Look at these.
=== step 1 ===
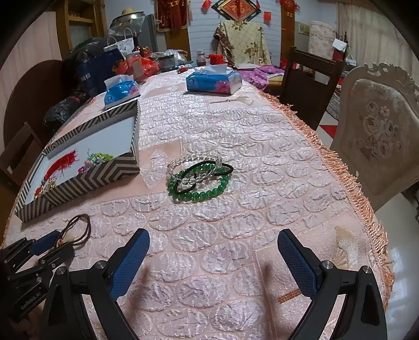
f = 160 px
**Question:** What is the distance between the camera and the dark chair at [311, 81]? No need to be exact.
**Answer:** Around 544 millimetres.

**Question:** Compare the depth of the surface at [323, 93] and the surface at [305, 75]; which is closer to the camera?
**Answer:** The surface at [323, 93].

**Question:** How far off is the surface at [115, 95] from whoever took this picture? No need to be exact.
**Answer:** Around 416 millimetres.

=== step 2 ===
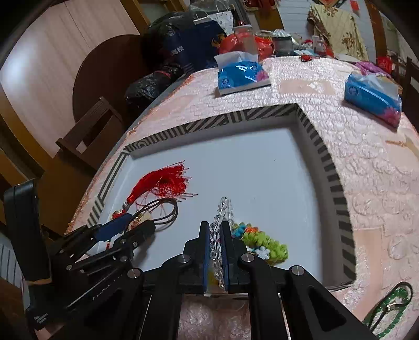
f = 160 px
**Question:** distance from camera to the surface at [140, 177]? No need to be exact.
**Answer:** Around 268 millimetres.

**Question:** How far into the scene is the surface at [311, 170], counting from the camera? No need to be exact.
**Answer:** Around 158 millimetres.

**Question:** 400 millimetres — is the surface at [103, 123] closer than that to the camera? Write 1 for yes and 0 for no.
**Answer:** 0

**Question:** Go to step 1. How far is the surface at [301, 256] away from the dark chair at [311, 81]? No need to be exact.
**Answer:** Around 842 millimetres.

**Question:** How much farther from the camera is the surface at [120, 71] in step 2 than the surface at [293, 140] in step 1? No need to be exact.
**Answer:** 559 millimetres.

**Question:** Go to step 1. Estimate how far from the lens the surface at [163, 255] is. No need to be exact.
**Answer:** Around 134 millimetres.

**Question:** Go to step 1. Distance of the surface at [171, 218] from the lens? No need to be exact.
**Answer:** Around 159 millimetres.

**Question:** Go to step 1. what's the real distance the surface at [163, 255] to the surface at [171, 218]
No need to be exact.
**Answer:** Around 40 millimetres.

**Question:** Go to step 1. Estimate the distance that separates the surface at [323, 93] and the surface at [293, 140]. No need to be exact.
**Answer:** Around 567 millimetres.

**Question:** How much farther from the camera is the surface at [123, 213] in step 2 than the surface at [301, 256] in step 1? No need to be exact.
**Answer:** 151 millimetres.

